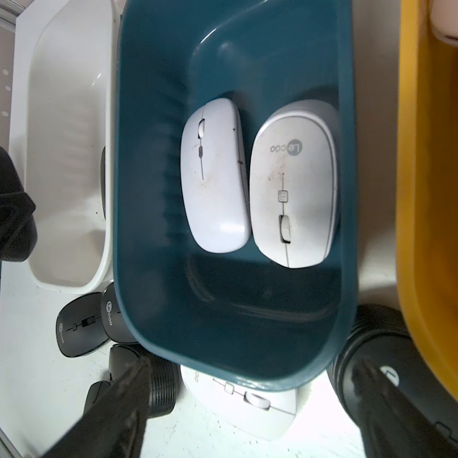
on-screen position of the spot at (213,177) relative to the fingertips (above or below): above
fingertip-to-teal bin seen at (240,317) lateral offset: left: 0.4 inches
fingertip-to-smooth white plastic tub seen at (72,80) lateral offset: left: 8.4 inches
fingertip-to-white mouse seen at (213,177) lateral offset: left: 1.2 inches
